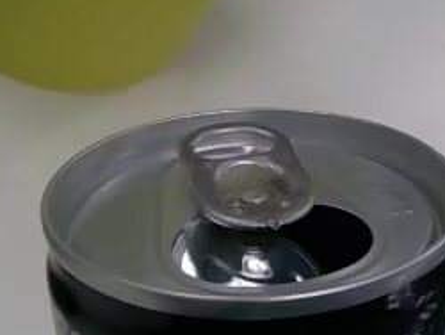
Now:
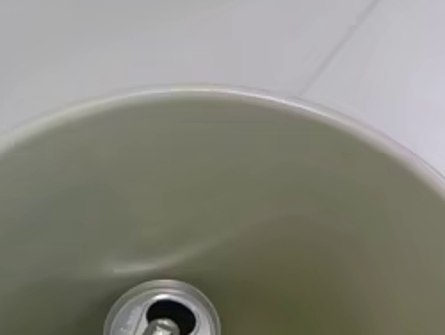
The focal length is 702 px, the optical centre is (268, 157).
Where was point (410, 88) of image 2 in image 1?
out of view
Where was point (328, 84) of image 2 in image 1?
out of view
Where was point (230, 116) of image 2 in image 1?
out of view
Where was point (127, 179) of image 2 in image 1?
out of view
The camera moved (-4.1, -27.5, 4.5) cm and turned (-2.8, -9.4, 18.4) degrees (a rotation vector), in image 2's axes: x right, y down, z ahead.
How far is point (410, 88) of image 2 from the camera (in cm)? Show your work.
Same point in image 1: out of view, so can't triangulate
Depth ~ 55.0 cm
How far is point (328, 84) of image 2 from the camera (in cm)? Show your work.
Same point in image 1: out of view, so can't triangulate
Depth ~ 54.4 cm
